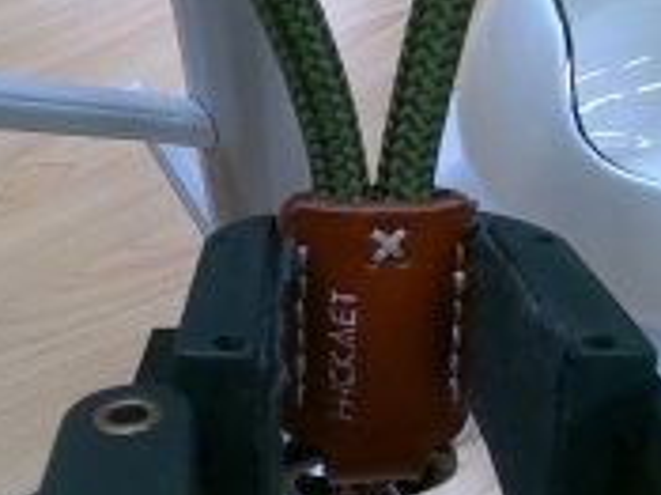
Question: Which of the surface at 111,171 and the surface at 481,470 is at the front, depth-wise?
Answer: The surface at 481,470

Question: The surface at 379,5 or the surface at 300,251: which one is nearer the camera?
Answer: The surface at 300,251

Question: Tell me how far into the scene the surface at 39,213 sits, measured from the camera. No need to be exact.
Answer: About 30 cm

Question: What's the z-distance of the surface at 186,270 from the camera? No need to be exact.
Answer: About 28 cm

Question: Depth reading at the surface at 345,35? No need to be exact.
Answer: About 37 cm

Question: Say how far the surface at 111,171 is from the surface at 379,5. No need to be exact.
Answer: About 16 cm

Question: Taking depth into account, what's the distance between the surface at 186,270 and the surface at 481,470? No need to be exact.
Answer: About 12 cm

